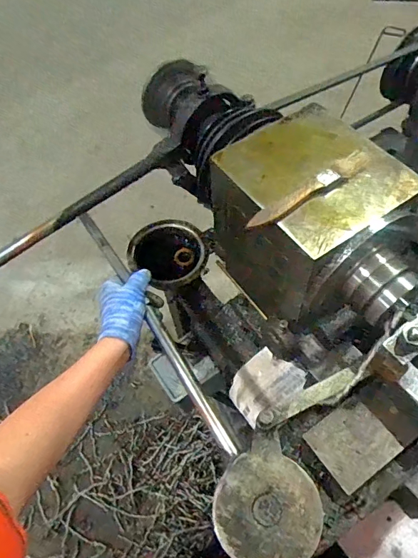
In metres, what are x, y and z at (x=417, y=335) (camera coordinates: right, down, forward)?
(0.188, 0.051, 0.371)

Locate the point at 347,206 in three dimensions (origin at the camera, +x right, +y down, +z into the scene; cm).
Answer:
(13.7, -7.2, 40.7)

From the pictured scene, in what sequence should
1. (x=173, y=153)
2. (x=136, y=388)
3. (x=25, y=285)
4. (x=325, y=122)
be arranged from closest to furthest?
(x=325, y=122) → (x=173, y=153) → (x=136, y=388) → (x=25, y=285)

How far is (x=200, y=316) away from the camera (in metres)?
0.704

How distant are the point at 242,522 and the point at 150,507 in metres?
0.889

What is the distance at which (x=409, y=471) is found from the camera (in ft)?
1.371

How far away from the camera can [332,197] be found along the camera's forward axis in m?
0.414

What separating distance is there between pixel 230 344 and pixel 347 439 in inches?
11.23

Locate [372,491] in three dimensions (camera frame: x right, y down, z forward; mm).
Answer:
(163, 211, 409)

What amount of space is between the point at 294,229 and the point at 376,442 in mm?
233

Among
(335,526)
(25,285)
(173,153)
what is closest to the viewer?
(335,526)

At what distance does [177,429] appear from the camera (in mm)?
1237

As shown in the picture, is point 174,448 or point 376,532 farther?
point 174,448

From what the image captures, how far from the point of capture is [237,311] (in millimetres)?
686

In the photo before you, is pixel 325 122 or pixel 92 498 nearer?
pixel 325 122

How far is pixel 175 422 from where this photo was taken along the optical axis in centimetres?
126.1

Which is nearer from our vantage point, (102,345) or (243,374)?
(102,345)

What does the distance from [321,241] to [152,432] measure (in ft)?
3.520

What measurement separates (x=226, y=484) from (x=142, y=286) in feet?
0.836

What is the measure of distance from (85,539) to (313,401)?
3.399 feet

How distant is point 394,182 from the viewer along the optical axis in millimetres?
419

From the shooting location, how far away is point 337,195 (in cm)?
41.4

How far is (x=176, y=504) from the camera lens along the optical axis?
1.113 metres
